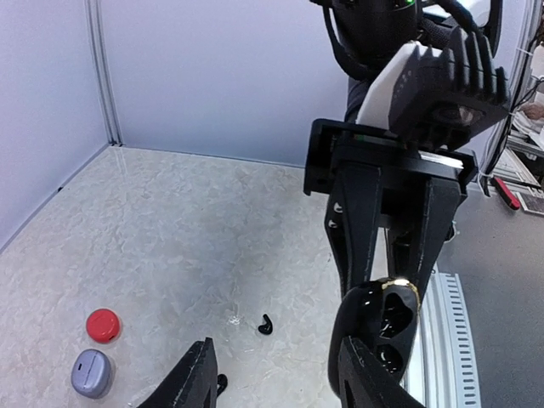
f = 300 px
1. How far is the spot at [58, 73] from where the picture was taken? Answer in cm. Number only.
53.2
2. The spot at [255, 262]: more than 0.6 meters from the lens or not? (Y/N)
N
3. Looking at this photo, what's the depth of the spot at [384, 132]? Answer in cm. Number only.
15.0
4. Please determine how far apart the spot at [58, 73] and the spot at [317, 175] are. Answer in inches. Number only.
27.7
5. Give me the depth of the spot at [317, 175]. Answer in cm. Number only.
17.1
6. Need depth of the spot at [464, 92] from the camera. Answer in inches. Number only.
2.8
